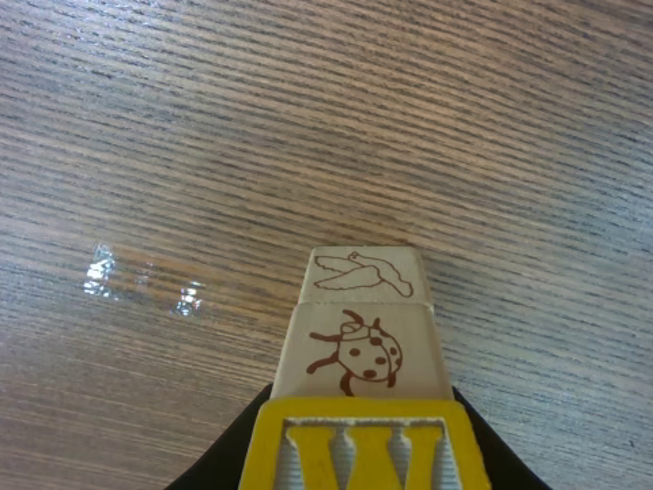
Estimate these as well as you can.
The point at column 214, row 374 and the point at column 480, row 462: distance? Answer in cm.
The segment joining the point at column 214, row 374 and the point at column 480, row 462 has a length of 10.4 centimeters.
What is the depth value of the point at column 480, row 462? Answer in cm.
The point at column 480, row 462 appears at a camera distance of 5.9 centimeters.
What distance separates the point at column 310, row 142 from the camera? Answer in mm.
Looking through the camera, the point at column 310, row 142 is about 111 millimeters away.
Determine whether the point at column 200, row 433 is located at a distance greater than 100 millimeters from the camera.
Yep.
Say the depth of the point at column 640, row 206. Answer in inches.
The camera sees the point at column 640, row 206 at a depth of 4.3 inches.
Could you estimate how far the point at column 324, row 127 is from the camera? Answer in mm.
From where the picture was taken, the point at column 324, row 127 is about 110 millimeters away.
